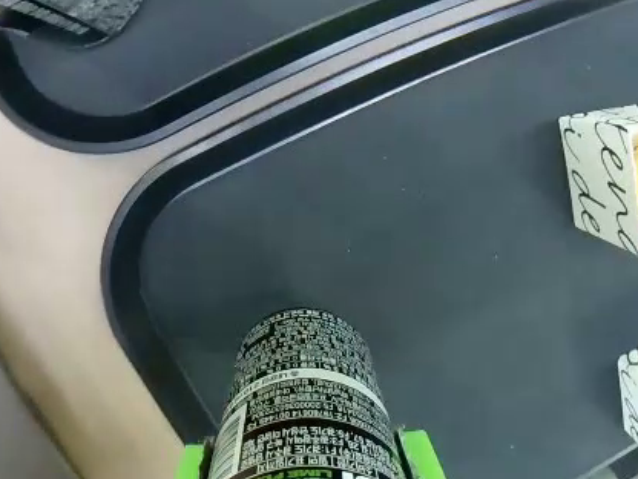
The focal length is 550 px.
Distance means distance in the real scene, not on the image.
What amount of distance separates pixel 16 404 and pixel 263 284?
0.137 meters

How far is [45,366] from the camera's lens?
0.759ft

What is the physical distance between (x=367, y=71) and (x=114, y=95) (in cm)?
10.0

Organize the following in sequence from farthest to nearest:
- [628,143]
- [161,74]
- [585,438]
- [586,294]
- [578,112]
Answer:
1. [585,438]
2. [586,294]
3. [578,112]
4. [161,74]
5. [628,143]

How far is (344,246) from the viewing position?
23.2 cm

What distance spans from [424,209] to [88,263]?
14.5 centimetres

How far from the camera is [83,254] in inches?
8.75

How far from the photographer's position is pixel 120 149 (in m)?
0.210

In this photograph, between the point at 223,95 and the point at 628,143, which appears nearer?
the point at 628,143

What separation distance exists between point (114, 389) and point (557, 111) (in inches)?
9.35

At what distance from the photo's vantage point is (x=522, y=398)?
0.856ft

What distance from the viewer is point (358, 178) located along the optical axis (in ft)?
0.743

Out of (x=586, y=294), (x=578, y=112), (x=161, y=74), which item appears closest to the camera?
(x=161, y=74)

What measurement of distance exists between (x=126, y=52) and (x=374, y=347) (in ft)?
0.542

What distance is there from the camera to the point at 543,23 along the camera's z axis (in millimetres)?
217

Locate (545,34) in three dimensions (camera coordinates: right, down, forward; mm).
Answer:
(98, -92, 219)

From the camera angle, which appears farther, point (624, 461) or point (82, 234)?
point (624, 461)

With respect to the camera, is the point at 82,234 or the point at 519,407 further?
the point at 519,407

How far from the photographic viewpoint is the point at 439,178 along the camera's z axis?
230 millimetres

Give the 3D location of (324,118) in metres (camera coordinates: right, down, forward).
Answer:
(0.002, -0.048, 0.219)

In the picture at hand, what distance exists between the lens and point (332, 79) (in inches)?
8.40

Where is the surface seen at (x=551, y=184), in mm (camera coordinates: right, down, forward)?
(105, -27, 236)

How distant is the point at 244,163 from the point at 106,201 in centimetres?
6.0
